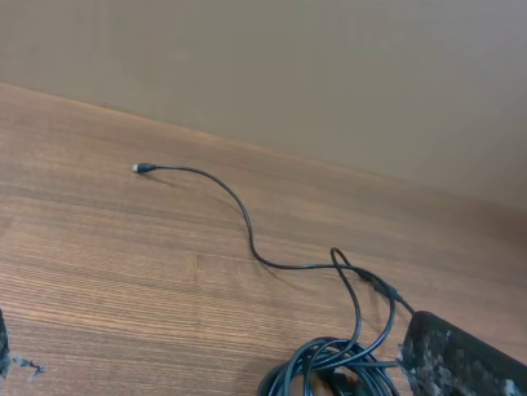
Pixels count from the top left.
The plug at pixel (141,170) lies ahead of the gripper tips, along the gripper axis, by 366 mm.
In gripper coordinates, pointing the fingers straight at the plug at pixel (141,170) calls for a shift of 81 mm left and 130 mm down.
